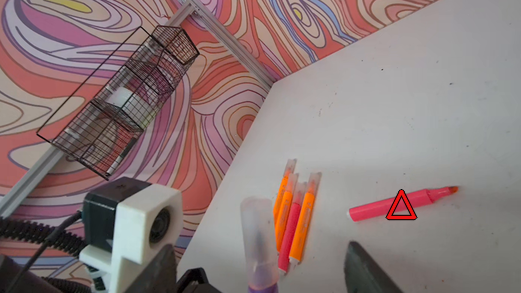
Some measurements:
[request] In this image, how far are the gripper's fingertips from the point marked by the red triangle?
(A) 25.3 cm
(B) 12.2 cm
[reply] (A)
